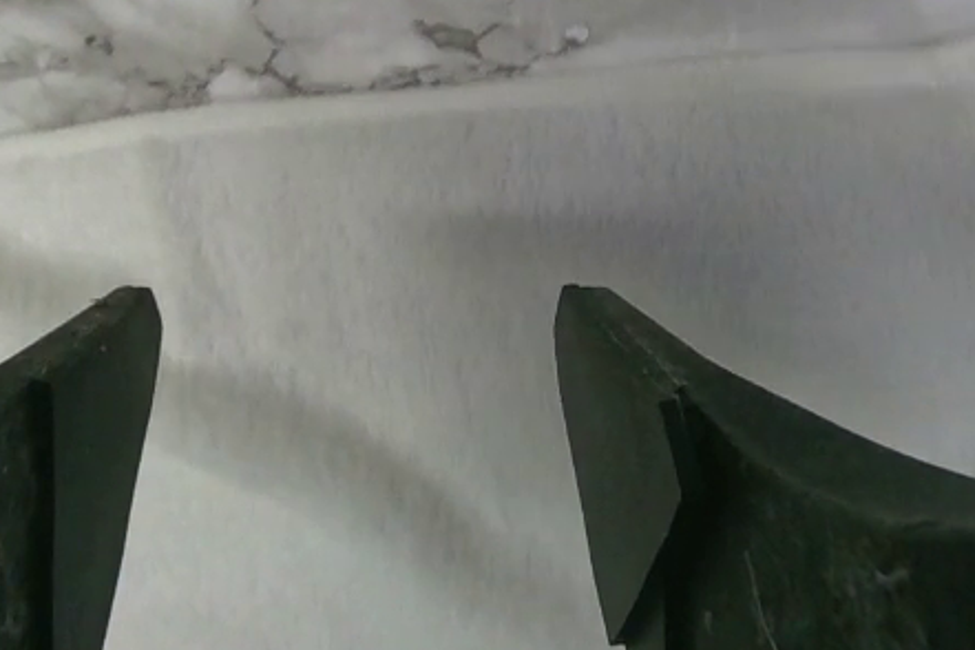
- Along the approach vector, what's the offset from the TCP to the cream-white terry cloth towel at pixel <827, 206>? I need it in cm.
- 2.0 cm
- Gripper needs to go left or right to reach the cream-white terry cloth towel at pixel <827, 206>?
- Right
